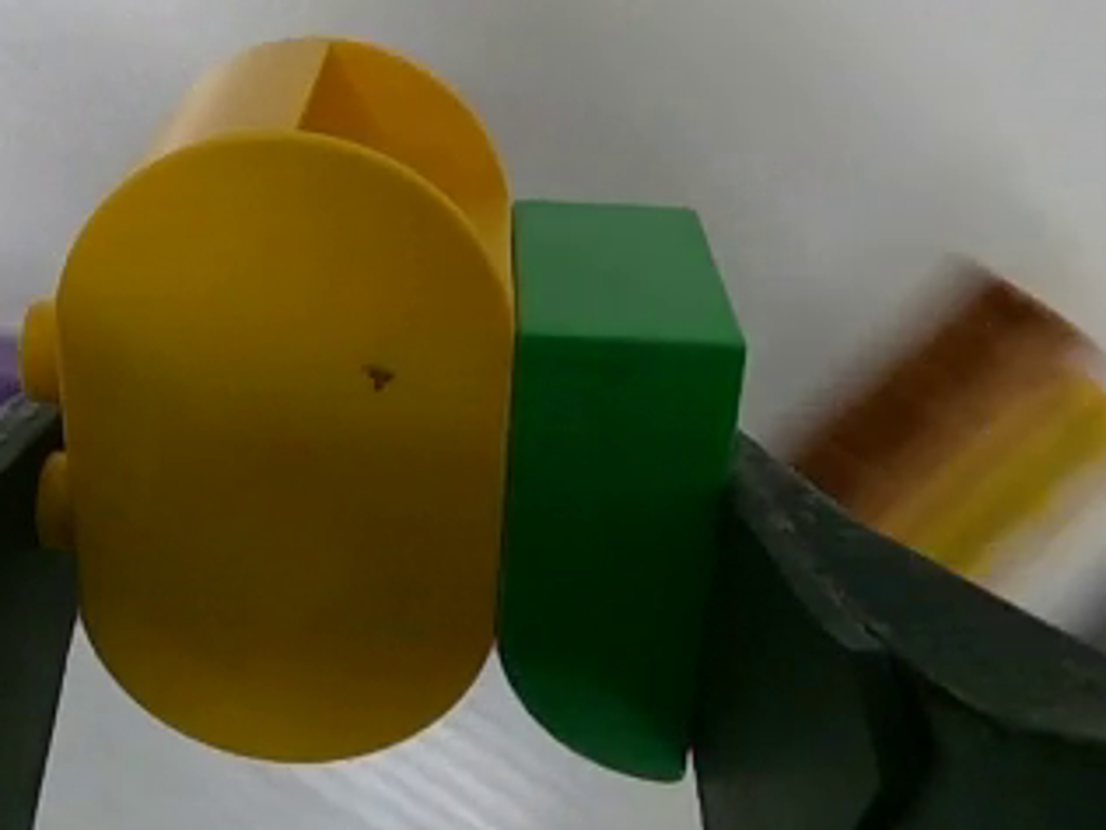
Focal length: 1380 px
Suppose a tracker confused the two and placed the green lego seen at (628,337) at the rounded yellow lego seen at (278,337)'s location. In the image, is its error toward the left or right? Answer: left
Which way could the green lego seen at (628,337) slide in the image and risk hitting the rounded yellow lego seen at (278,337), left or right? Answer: left
